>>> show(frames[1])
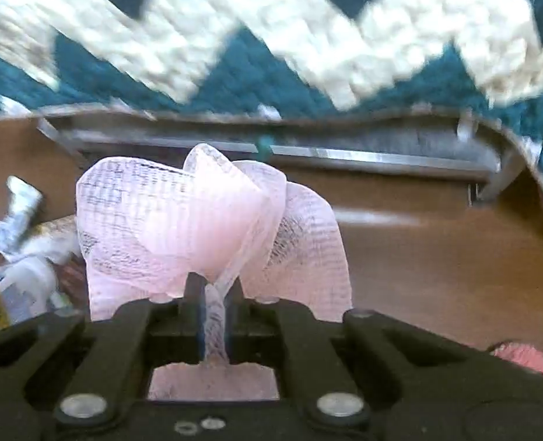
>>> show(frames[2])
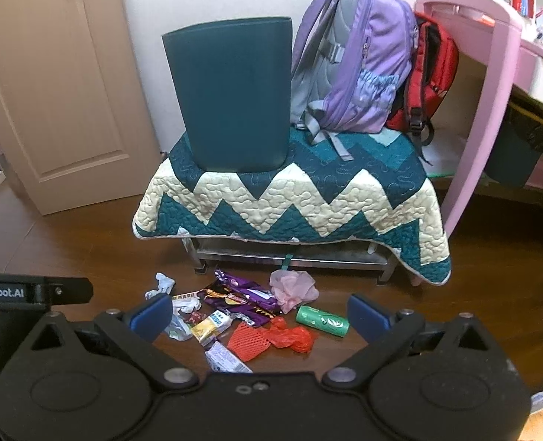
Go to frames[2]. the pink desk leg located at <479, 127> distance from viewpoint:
403 millimetres
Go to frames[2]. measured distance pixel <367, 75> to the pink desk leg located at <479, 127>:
264 millimetres
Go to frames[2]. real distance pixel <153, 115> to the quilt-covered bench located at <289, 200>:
775 millimetres
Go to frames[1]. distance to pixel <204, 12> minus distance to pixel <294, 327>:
168 millimetres
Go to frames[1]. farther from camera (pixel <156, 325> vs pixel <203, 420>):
pixel <156, 325>
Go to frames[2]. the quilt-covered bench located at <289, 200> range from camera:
556 millimetres
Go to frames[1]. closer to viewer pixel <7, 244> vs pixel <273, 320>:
pixel <273, 320>
